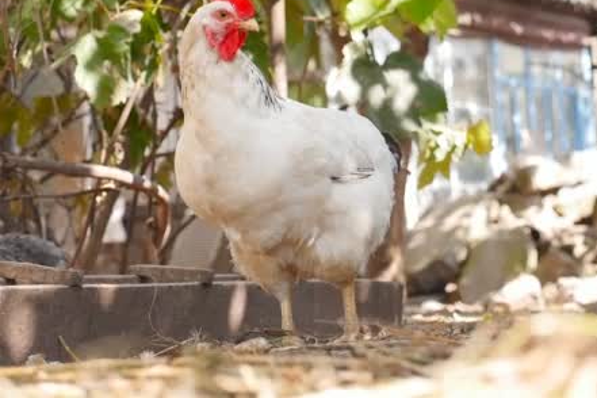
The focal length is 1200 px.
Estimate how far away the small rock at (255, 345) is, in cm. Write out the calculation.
Opposite edges: (233, 348), (272, 345)
Real span ≈ 11.3 cm
Span in the image = √((272 − 233)² + (348 − 345)²) = 39 px
Depth = focal length × real span / span in the image = 1200 × 11.3 / 39 = 347.7 cm
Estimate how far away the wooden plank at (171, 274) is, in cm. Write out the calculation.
Opposite edges: (130, 272), (214, 276)
Real span ≈ 31.8 cm
Span in the image = √((214 − 130)² + (276 − 272)²) = 84 px
Depth = focal length × real span / span in the image = 1200 × 31.8 / 84 = 454.3 cm
